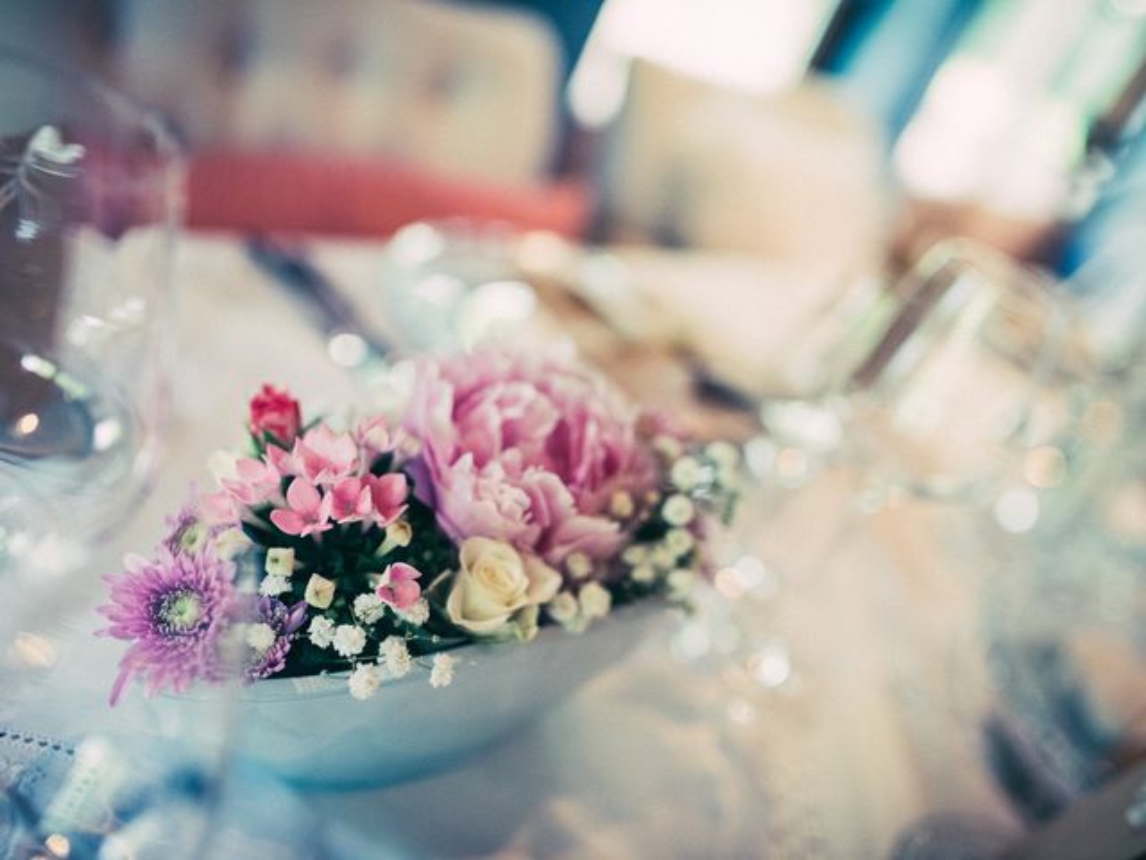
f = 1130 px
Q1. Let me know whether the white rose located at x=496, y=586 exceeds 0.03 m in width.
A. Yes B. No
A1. A

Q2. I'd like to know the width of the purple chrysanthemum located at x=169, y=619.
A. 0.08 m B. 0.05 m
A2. B

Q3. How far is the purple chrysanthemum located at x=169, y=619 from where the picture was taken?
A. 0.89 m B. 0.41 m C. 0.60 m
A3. B

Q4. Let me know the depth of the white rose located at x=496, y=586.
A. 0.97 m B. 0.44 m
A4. B

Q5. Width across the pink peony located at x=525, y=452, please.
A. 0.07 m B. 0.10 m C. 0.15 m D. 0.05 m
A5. B

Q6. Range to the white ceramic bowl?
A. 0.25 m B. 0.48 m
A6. B

